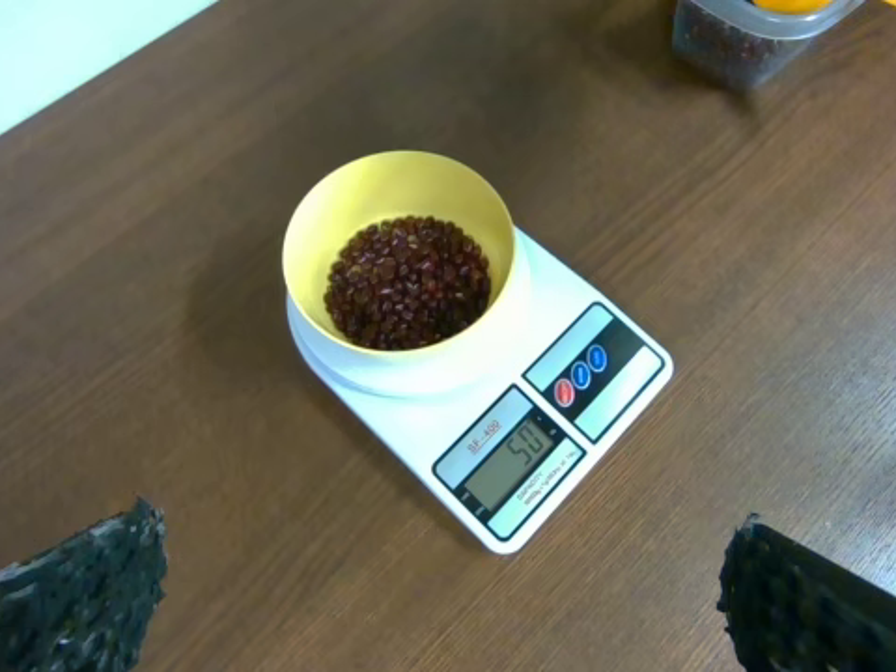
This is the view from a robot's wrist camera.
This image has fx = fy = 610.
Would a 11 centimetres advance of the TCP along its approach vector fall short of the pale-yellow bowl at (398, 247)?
yes
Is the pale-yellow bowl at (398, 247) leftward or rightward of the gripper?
Left.
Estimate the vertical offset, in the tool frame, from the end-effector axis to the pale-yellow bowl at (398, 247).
You'd move 1.4 inches down.
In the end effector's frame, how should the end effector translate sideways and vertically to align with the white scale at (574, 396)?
The gripper should go 2.7 inches right and 4.3 inches down.
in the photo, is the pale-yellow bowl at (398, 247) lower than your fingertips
No.
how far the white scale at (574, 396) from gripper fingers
It's 10.1 inches.
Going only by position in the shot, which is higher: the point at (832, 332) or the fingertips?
In the shot, the point at (832, 332) appears higher than the fingertips.
